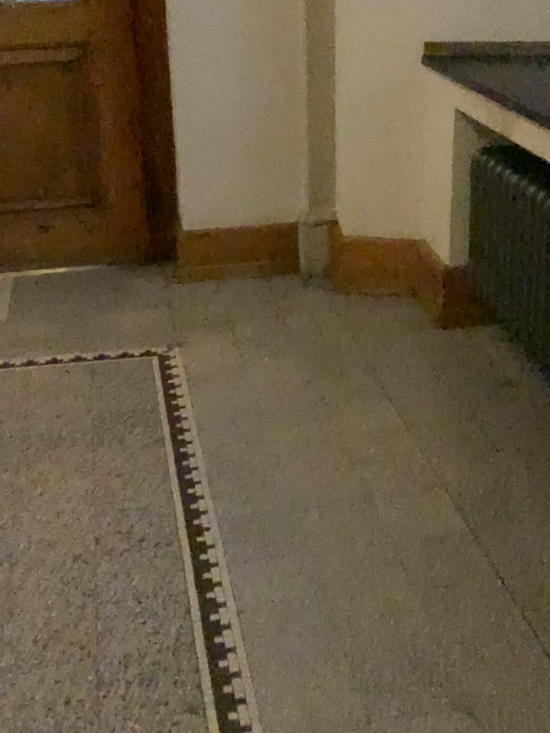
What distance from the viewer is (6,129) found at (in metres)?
4.62

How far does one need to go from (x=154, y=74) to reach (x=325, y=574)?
2684 millimetres

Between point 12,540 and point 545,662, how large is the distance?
1.29m

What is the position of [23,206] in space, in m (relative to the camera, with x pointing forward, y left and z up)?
(4.76, 1.03, 0.66)

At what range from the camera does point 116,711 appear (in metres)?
2.26

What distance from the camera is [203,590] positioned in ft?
8.60

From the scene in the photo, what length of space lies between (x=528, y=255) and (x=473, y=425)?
53 centimetres

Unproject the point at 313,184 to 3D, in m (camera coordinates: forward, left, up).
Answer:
(4.53, -0.15, 0.71)

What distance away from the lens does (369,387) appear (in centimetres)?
363

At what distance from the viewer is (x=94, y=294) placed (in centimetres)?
456

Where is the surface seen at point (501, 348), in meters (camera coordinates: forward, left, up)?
(3.87, -0.75, 0.06)

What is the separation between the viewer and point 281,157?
4526mm

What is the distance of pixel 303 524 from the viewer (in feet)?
9.40

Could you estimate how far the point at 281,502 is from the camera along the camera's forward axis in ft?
9.74

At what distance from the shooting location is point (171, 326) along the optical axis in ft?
13.7
